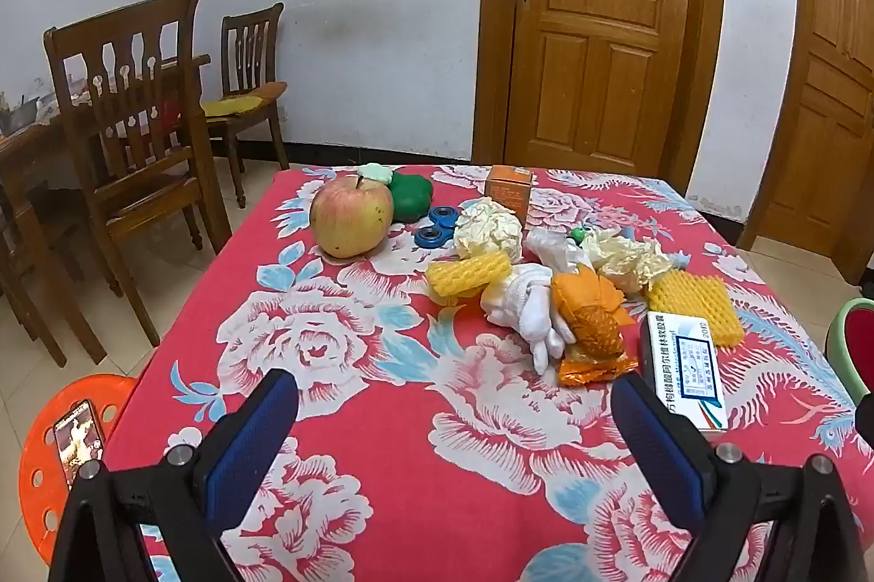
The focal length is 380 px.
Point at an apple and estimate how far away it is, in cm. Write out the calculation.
Pixel: (353, 207)
Edges: (309, 216), (391, 216)
Apparent size = 391 − 309 = 82 px
True size ≈ 6.9 cm
Depth = focal length × true size ÷ apparent size = 380 × 6.9 ÷ 82 = 32.0 cm
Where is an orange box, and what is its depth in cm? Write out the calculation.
Pixel: (508, 184)
Edges: (484, 189), (529, 197)
Apparent size = √((529 − 484)² + (197 − 189)²) = 46 px
True size ≈ 4.4 cm
Depth = focal length × true size ÷ apparent size = 380 × 4.4 ÷ 46 = 36.3 cm
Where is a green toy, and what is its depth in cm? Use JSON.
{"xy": [411, 190], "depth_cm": 38.9}
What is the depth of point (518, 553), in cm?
14.0
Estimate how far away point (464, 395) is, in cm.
21.9
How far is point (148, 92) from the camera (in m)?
0.62
